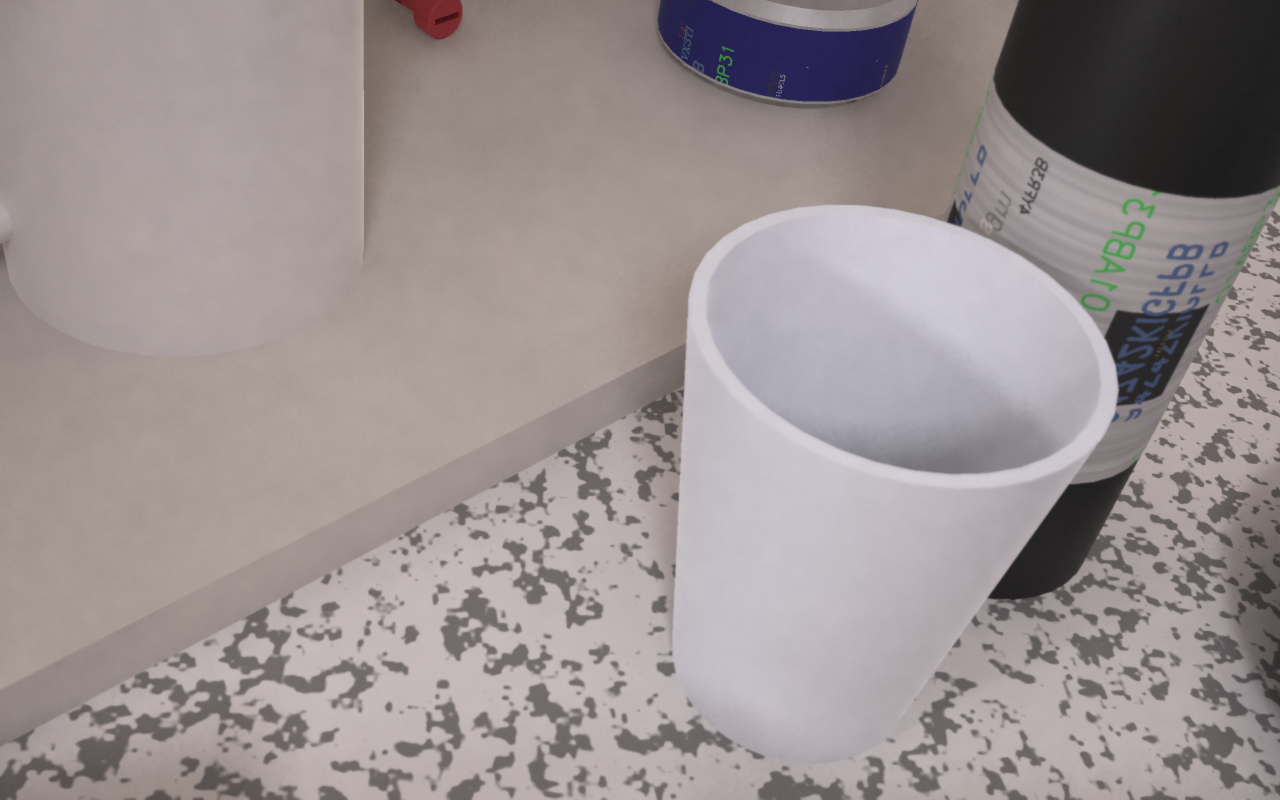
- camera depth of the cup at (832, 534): 22.6 centimeters.
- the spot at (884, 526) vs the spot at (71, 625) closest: The spot at (884, 526).
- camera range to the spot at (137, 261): 30.6 centimeters.
